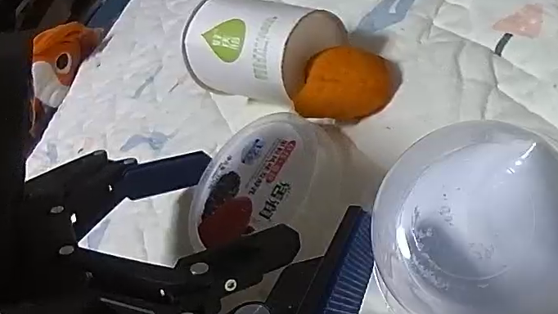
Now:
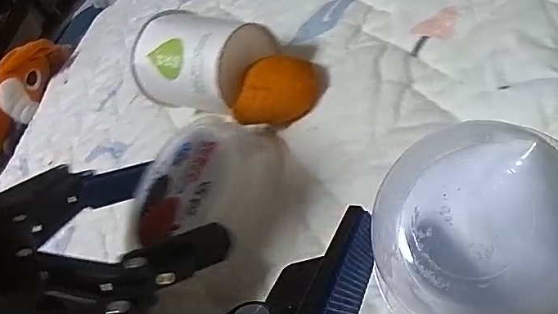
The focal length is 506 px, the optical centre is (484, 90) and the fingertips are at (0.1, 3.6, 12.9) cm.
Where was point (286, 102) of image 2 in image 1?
[356, 96]
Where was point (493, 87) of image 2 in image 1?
out of view
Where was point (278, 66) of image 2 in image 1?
[348, 57]
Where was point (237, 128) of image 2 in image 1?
[301, 122]
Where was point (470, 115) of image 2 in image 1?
out of view
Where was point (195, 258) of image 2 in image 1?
[262, 262]
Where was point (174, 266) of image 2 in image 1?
[239, 272]
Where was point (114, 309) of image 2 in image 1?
out of view
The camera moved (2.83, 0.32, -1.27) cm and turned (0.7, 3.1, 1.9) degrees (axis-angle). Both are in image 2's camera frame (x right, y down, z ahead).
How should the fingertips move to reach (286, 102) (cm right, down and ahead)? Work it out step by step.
Match in image 1: (356, 96)
Lens distortion: too large to triangulate
Depth ~ 25.1 cm
Right of the camera ~ -10.4 cm
Down from the camera ~ 0.6 cm
From the fingertips = (right, down, depth) - fingertips = (-10.4, 0.6, 25.1) - (0.1, 3.6, 12.9) = (-10.5, -3.0, 12.2) cm
If I closed now, would that point be between the fingertips? no
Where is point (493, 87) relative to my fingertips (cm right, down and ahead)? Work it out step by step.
Match in image 1: out of view, so can't triangulate
Depth ~ 21.7 cm
Right of the camera = (x - centre x) * depth / focal length = (493 - 484) * 21.7 / 506 = 0.4 cm
Down from the camera = (y - centre y) * depth / focal length = (87 - 90) * 21.7 / 506 = -0.1 cm
From the fingertips = (right, down, depth) - fingertips = (0.4, -0.1, 21.7) - (0.1, 3.6, 12.9) = (0.3, -3.7, 8.8) cm
If I closed now, would that point be between the fingertips? no
